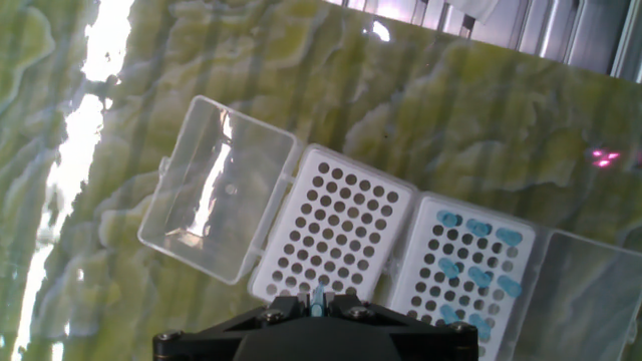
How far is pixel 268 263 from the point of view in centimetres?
32.3

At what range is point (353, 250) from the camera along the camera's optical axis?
0.322m

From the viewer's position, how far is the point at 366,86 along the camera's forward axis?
0.369 m

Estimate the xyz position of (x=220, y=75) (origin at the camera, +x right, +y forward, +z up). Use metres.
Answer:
(-0.086, 0.371, 0.083)

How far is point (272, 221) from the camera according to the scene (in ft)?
1.227

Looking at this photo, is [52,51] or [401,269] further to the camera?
[52,51]

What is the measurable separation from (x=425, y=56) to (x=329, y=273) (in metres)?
0.188

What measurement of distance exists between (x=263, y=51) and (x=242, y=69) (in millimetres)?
23

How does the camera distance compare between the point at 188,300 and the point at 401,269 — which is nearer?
the point at 401,269

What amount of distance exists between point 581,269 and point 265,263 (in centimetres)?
25.6

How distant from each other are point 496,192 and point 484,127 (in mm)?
53

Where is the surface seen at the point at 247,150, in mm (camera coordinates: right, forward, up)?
(-64, 373, 21)

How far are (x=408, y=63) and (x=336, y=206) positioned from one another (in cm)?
13.5

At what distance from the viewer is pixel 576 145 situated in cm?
36.6

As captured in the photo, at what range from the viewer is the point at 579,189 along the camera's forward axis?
14.46 inches

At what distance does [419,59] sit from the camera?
36.6 cm

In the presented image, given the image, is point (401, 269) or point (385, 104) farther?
point (385, 104)

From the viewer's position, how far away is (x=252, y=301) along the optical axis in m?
0.379

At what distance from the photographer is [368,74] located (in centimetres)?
36.8

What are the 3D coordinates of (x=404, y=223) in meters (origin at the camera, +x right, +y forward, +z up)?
(0.058, 0.331, -0.034)

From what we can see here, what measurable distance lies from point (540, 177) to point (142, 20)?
0.347 metres
